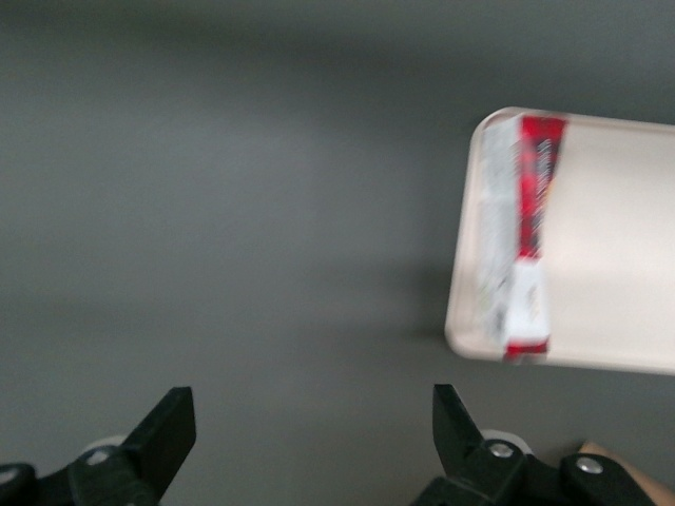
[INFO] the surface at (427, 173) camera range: 17.3 in.
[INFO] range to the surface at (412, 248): 17.8 in.
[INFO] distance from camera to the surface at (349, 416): 19.0 in.
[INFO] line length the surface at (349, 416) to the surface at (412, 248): 8.4 in.
